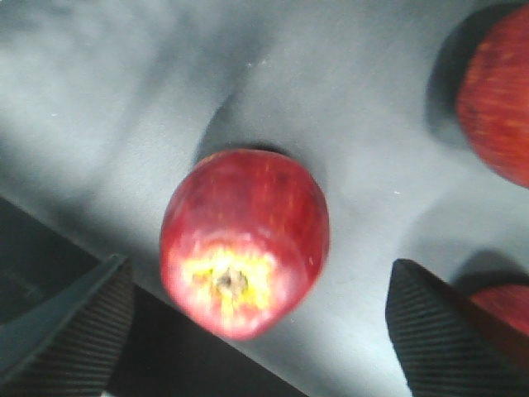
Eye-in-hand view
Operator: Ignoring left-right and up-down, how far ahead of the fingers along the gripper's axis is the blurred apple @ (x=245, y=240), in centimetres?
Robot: 3.5 centimetres or so.
